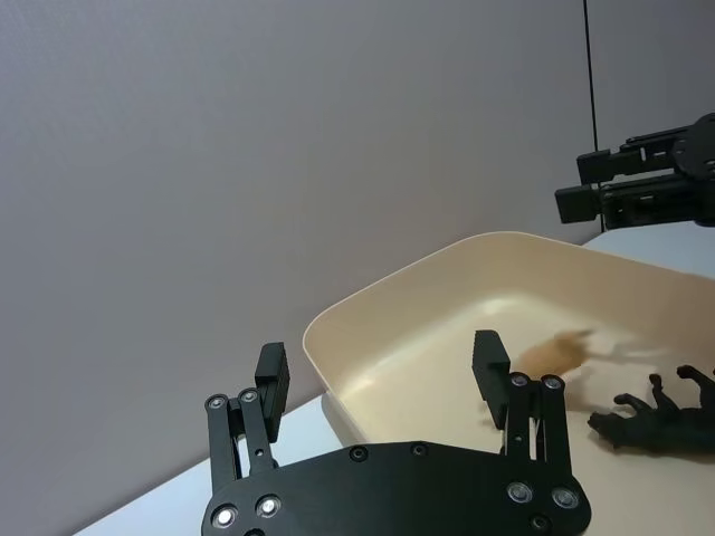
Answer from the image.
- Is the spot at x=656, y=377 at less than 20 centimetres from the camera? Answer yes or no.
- No.
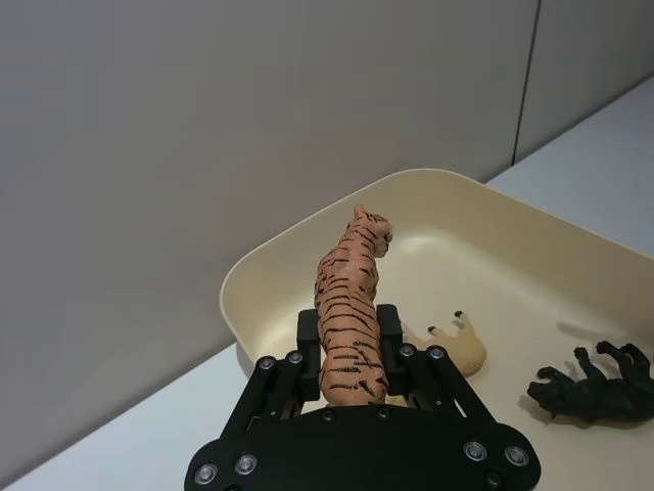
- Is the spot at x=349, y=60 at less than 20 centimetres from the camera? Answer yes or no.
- No.
